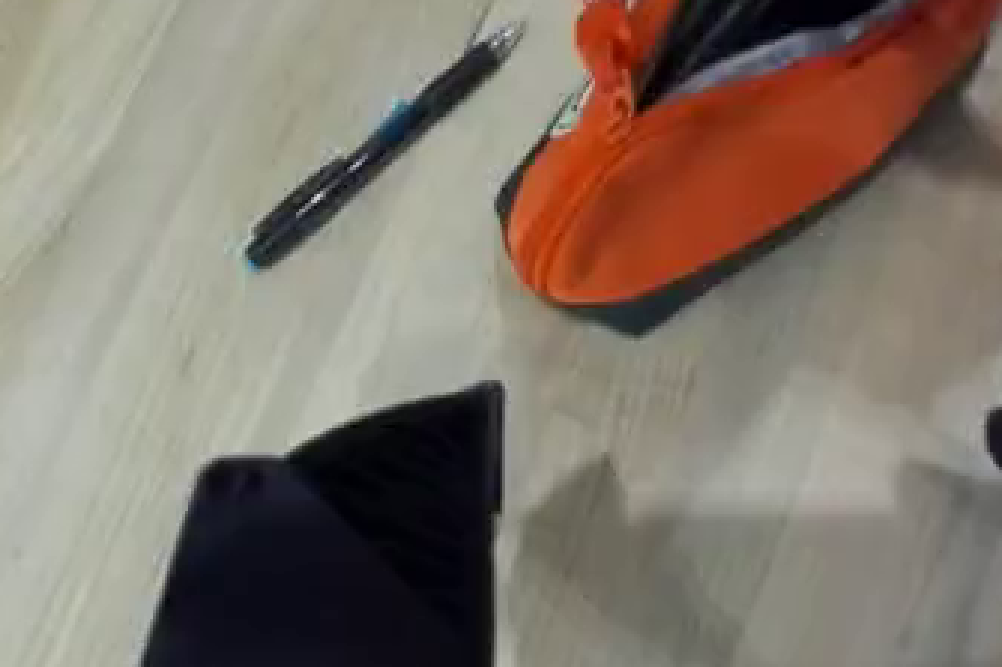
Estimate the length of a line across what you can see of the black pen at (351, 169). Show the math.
Physical size ~ 14.6 cm
Endpoints: (246, 262), (521, 21)
Size in the image = sqrt((521 - 246)**2 + (262 - 21)**2) = 366 px
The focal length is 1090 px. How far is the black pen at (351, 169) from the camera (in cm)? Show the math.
Distance from the camera = focal length * physical size / size in the image = 1090 * 14.6 / 366 = 43.5 cm
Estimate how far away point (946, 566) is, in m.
0.357
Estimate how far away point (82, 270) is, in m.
0.459
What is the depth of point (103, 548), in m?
0.425
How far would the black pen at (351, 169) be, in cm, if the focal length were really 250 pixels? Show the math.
Distance from the camera = focal length * physical size / size in the image = 250 * 14.6 / 366 = 10.0 cm
